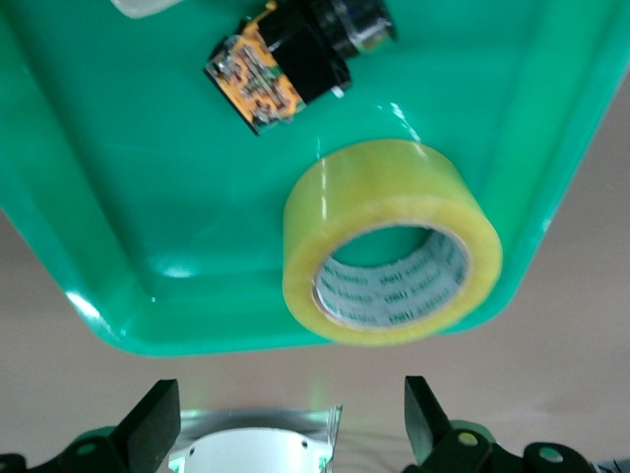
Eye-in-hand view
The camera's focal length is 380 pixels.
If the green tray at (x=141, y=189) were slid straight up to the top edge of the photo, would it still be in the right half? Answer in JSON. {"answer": "no"}
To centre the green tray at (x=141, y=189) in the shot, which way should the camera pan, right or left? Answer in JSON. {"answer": "left"}
